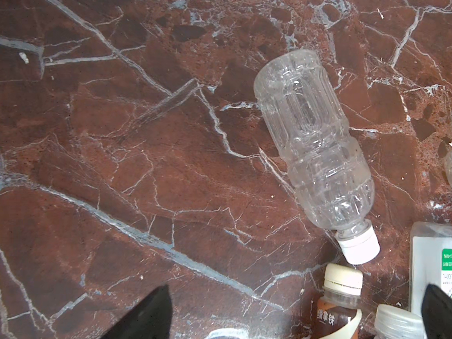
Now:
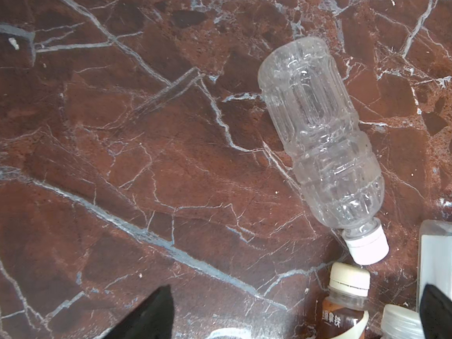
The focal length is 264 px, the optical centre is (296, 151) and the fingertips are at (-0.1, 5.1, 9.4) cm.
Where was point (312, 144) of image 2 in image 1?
[305, 149]
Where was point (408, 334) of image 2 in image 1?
[400, 332]
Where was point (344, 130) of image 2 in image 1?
[334, 135]
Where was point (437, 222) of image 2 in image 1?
[428, 223]
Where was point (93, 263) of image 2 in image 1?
[96, 266]
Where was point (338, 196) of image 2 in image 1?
[330, 198]
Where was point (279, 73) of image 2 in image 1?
[273, 83]
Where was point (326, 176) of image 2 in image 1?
[318, 179]
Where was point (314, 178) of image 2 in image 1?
[307, 181]
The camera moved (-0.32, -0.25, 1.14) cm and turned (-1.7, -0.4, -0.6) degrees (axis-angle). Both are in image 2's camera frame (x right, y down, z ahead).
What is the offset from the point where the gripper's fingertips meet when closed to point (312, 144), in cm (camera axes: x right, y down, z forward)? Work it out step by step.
Match in image 1: (305, 149)
Lens distortion: small
Without the rotation = (305, 149) rotated by (1.7, 0.4, 0.6) degrees = (307, 141)
Shift in x = 307 - 312 = -5 px, too small to triangulate
Estimated depth ≈ 18.4 cm
Right of the camera = (x - centre x) · depth / focal length = (312 - 296) · 18.4 / 264 = 1.1 cm
Down from the camera = (y - centre y) · depth / focal length = (144 - 151) · 18.4 / 264 = -0.5 cm
Offset = (right, down, depth) - fingertips = (1.1, -0.5, 18.4) - (-0.1, 5.1, 9.4) = (1.2, -5.6, 9.0) cm
If I closed now, would that point be between the fingertips? no
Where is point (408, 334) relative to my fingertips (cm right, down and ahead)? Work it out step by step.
Match in image 1: (400, 332)
Lens distortion: small
Without the rotation = (400, 332) rotated by (1.7, 0.4, 0.6) degrees = (398, 322)
Shift in y = 322 - 334 = -12 px
Pixels from centre = 322 - 151 = 171 px
Depth = (focal length · move down - pixels from centre · move ahead) / shift = (264 · (-0.25) - 171 · 1.14) / (-12) = (-66 - 194.94) / (-12) = -260.94 / (-12) = 21.7 cm
Right of the camera ≈ 9.3 cm
Down from the camera ≈ 14.0 cm
Offset = (right, down, depth) - fingertips = (9.3, 14.0, 21.7) - (-0.1, 5.1, 9.4) = (9.4, 8.9, 12.3) cm
If I closed now, would that point be between the fingertips? no
